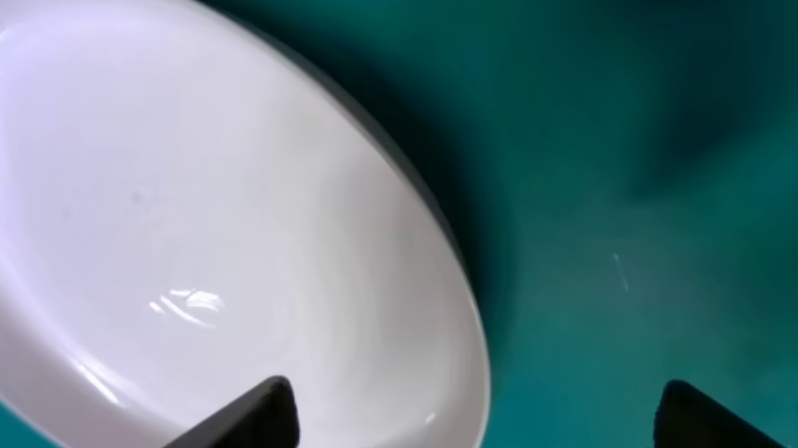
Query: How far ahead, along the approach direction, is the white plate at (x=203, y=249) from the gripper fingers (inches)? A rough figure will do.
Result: Roughly 2 in
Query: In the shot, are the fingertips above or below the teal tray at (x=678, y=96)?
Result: Below
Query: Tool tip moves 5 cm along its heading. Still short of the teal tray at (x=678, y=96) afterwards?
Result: No
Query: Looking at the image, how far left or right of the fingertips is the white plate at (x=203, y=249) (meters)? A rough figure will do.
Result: Left by 0.08 m
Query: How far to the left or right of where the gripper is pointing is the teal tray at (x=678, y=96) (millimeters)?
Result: Right by 42 mm
